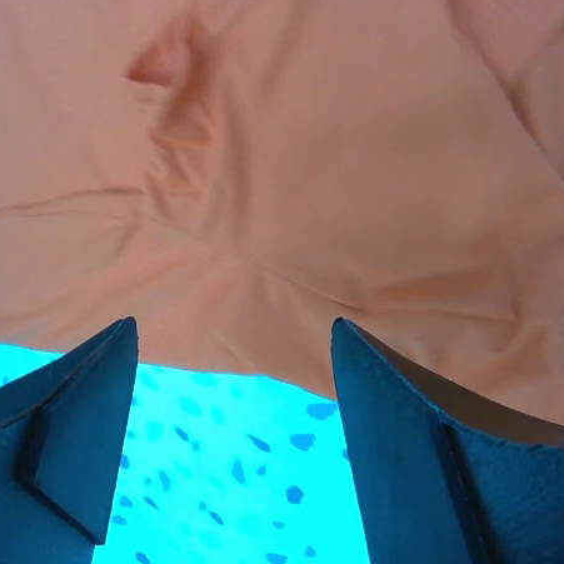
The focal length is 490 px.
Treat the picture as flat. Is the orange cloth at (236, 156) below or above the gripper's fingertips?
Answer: above
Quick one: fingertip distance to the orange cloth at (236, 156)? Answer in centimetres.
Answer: 12.6
